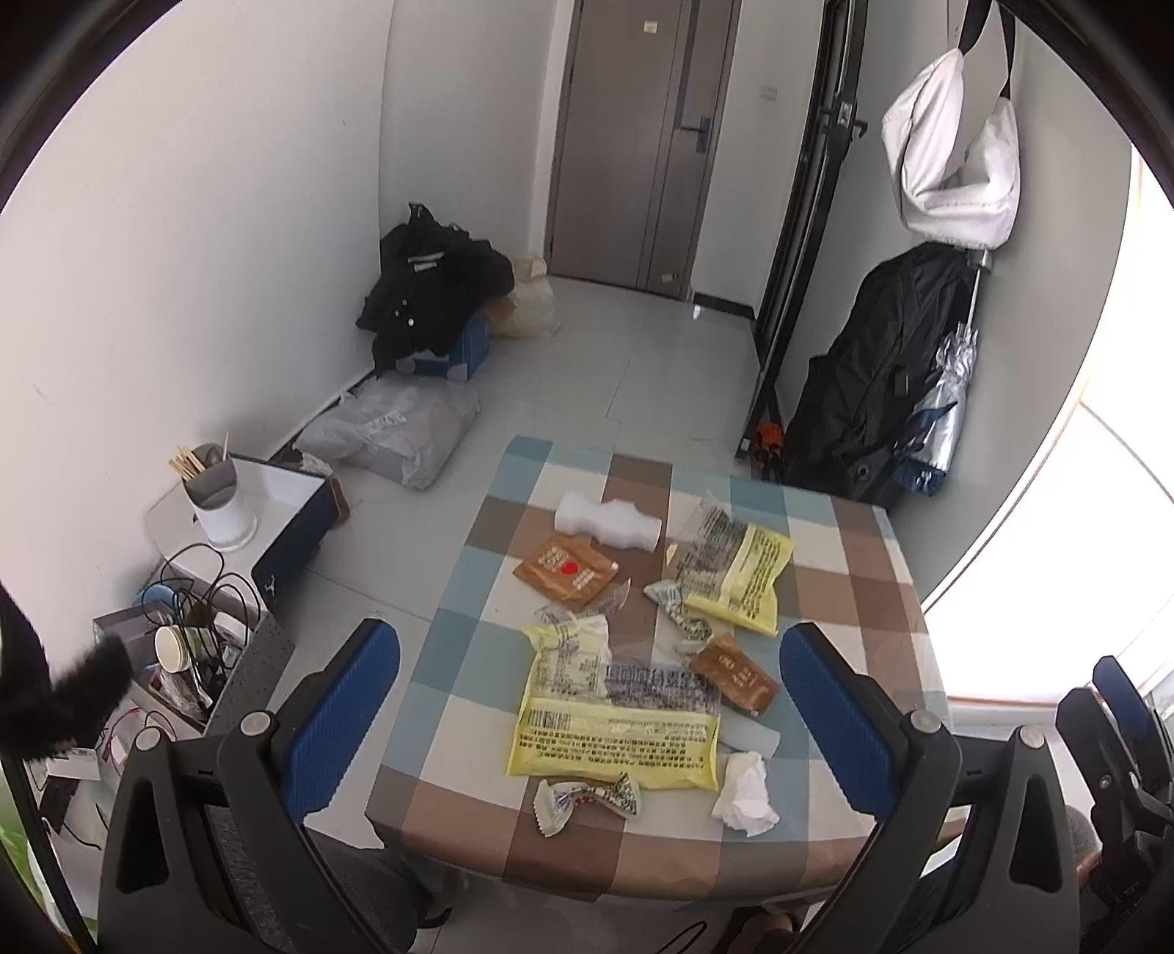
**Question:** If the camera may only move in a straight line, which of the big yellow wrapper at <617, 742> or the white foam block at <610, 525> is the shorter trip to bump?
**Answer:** the big yellow wrapper

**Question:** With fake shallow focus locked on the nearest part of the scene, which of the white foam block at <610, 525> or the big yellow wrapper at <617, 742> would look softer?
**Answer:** the white foam block

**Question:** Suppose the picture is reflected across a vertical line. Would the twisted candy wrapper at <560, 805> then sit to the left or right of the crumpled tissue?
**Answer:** right

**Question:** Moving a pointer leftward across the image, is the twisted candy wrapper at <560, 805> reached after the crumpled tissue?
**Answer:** yes

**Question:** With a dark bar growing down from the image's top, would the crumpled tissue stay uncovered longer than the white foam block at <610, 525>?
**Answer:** yes

